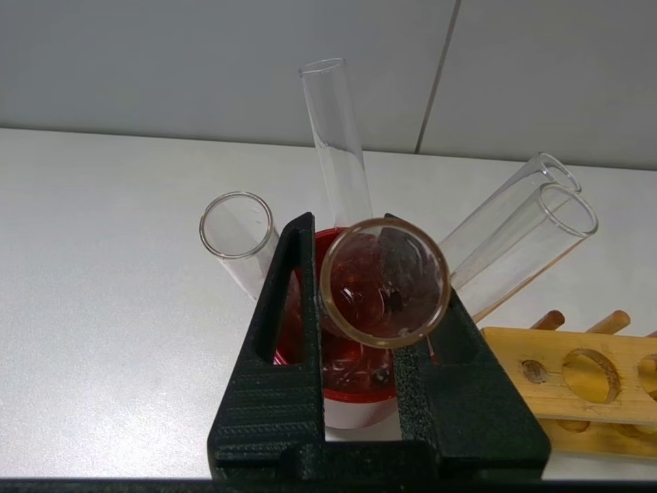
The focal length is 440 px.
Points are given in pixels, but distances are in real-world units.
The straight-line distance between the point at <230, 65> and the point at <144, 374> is 9 in.
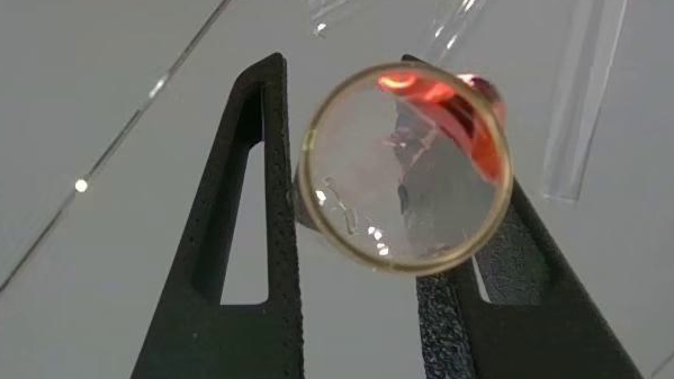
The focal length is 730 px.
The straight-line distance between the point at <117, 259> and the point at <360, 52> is 8 in.
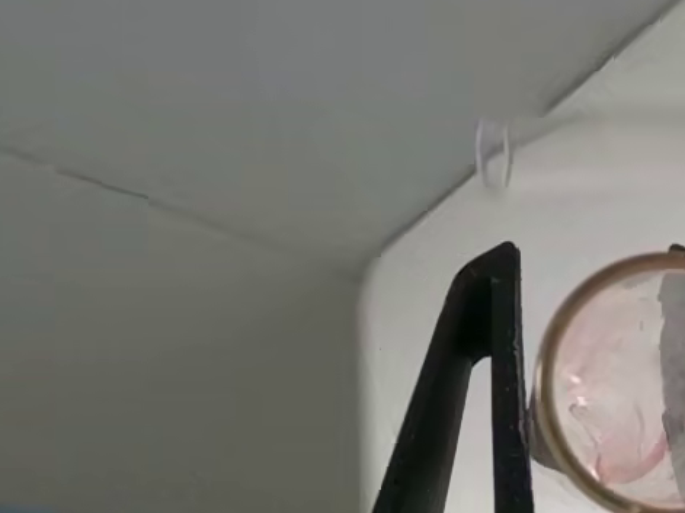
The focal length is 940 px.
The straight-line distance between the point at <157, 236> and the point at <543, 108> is 9 in.
